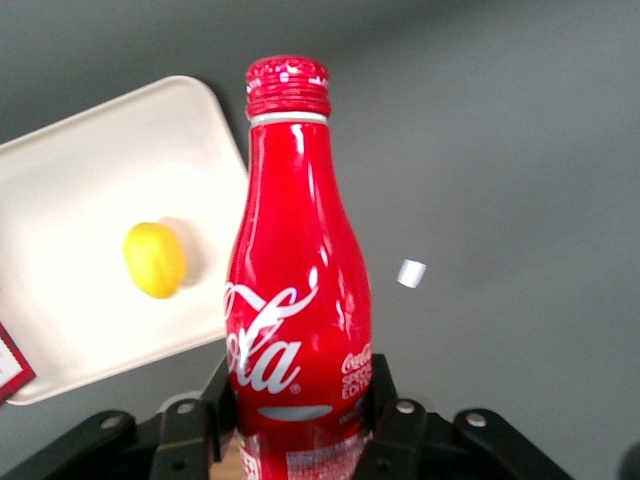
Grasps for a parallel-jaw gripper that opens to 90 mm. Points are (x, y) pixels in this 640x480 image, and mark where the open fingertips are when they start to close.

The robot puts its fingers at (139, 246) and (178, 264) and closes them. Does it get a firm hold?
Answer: No

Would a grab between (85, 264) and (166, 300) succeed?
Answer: No

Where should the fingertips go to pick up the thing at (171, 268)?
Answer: [[121, 260], [199, 255]]

